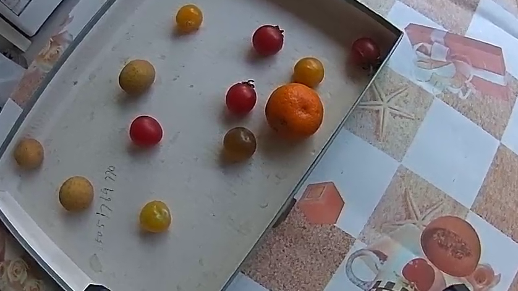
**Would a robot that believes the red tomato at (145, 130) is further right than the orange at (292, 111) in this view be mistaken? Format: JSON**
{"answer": "yes"}

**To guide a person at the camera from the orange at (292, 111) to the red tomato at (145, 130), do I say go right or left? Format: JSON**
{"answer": "left"}

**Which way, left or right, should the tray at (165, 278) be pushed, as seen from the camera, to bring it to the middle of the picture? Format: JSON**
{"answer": "right"}

